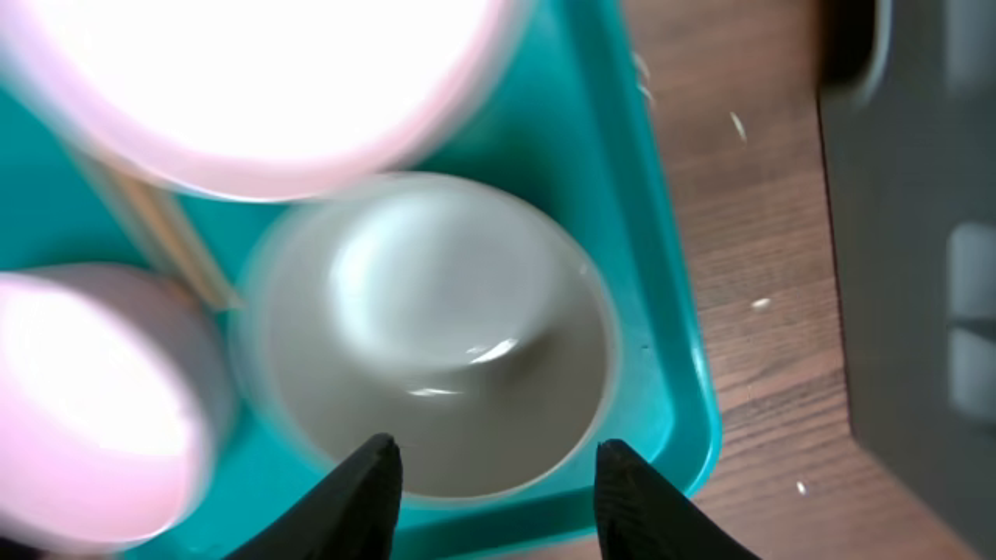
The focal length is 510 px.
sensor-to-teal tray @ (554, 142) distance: 7.1 in.
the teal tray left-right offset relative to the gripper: Right: 0.8 in.
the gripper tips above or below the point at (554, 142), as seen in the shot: Below.
